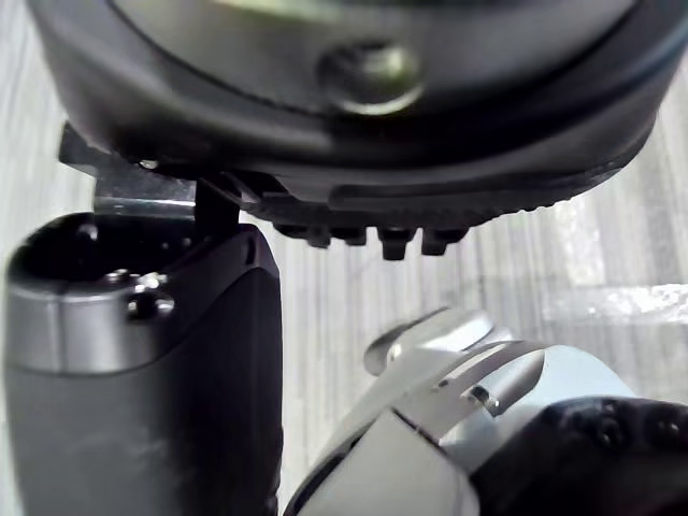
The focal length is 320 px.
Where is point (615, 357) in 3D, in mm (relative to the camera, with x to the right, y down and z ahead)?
(435, 155, 530)

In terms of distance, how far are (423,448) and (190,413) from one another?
0.213ft

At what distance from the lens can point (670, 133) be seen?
496 mm

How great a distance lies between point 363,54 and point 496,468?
0.293 feet

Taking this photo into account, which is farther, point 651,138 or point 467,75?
point 651,138

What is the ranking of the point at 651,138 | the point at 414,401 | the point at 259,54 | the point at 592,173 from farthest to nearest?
the point at 651,138 > the point at 414,401 > the point at 592,173 > the point at 259,54

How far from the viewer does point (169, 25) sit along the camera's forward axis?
0.122 ft

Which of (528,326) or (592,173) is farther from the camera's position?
(528,326)

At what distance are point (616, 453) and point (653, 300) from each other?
0.615 metres

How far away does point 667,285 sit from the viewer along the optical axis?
505 millimetres

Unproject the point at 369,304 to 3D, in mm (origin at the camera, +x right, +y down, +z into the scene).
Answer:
(37, 82, 632)

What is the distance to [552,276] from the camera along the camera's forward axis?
0.549m

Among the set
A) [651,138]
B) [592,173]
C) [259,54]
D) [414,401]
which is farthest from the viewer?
[651,138]

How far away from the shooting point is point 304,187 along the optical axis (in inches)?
2.27

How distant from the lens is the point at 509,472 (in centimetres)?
7.5

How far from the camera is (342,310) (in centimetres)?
64.9

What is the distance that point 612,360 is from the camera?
0.531 m

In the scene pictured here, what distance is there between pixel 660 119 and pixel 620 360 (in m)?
0.388

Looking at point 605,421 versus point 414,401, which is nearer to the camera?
point 605,421

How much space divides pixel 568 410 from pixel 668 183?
24.95 inches

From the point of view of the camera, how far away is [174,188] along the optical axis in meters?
0.049

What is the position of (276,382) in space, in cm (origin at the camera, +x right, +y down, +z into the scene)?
(-1.6, 2.6, 7.1)

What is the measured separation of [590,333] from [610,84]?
2.071 feet
